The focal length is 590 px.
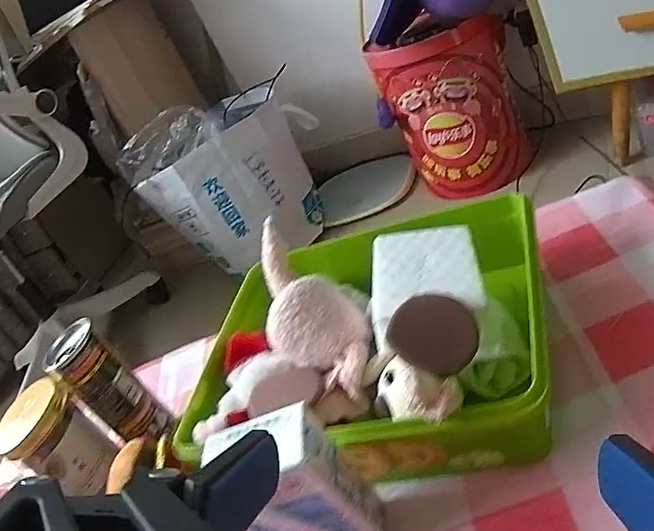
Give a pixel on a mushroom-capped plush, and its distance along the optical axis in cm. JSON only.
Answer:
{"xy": [432, 334], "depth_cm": 32.7}

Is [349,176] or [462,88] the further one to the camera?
[349,176]

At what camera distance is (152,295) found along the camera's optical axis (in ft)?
4.869

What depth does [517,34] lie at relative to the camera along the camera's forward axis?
3.650ft

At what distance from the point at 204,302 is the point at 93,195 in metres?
0.797

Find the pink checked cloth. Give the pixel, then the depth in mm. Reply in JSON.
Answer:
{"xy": [653, 357], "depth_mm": 328}

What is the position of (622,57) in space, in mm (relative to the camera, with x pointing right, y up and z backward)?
(475, 358, -844)

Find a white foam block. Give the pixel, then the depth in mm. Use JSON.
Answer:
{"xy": [424, 267], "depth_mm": 385}

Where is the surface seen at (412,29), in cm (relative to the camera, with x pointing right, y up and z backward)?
(14.7, 45.1, -104.8)

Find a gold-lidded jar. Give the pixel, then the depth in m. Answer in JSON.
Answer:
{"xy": [39, 427], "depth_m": 0.428}

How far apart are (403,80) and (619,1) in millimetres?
422

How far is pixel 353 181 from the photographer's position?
143.7 centimetres

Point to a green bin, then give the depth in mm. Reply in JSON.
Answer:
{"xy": [530, 264], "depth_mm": 356}

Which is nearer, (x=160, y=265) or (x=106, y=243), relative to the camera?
(x=160, y=265)

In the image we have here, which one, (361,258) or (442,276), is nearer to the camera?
(442,276)

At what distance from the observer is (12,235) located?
1680 mm

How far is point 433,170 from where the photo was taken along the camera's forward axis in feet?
3.874

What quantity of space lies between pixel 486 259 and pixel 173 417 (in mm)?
309

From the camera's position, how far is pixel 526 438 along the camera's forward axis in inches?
11.90

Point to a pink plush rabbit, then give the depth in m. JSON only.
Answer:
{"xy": [314, 323], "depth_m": 0.381}

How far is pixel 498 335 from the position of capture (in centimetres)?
35.9

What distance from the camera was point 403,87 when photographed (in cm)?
107.4

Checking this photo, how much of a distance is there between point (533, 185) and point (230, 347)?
2.741ft
